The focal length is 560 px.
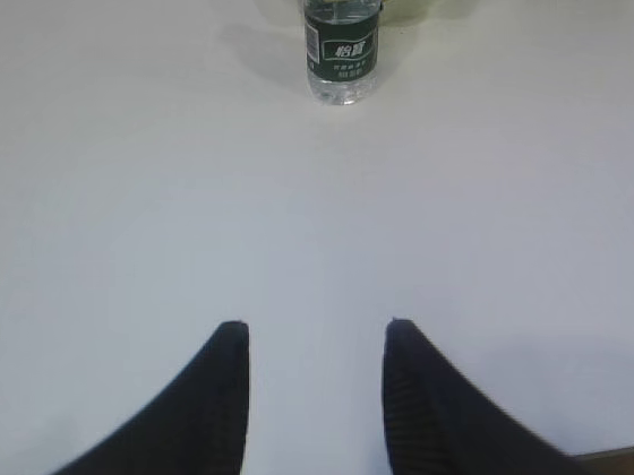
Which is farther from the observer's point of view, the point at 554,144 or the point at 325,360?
the point at 554,144

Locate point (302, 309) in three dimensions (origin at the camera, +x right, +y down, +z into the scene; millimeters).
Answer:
(-9, 47, 363)

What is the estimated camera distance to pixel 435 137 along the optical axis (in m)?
0.45

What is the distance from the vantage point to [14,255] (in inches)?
15.45

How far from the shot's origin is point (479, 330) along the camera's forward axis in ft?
1.15

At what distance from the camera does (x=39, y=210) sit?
0.41 m

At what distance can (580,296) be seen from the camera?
0.36 metres

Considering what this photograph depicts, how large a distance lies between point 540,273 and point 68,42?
0.47m

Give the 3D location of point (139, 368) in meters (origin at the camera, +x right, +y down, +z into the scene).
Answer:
(-0.108, 0.080, 0.343)

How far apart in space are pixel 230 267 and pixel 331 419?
0.399 ft

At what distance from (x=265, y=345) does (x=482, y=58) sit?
32.7cm

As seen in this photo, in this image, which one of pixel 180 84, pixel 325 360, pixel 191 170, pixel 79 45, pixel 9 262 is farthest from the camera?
pixel 79 45

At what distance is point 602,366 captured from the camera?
33.6 centimetres

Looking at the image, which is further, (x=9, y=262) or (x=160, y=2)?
(x=160, y=2)

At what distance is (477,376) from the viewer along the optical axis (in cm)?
33.5

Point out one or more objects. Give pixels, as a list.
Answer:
- water bottle [342,40]

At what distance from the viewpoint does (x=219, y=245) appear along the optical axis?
392 millimetres

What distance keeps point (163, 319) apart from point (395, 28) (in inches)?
13.74
